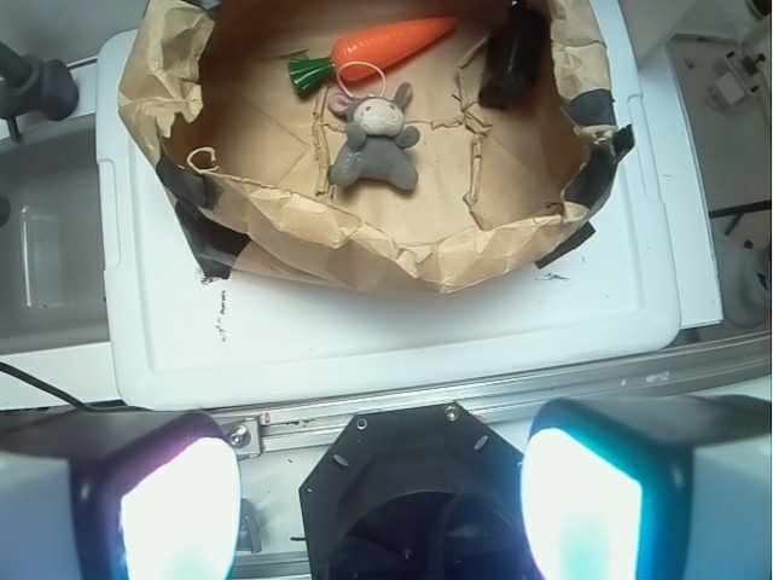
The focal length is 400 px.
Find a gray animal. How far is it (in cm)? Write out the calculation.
Position in the image: (371, 154)
Opposite edges: (347, 138), (419, 136)
Apparent size = √((419 - 347)² + (138 - 136)²) = 72 px
Actual size ≈ 4.9 cm
Distance from the camera = focal length × actual size / apparent size = 400 × 4.9 / 72 = 27.2 cm
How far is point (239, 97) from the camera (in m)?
0.288
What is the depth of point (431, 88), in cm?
28.9
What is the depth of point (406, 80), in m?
0.289
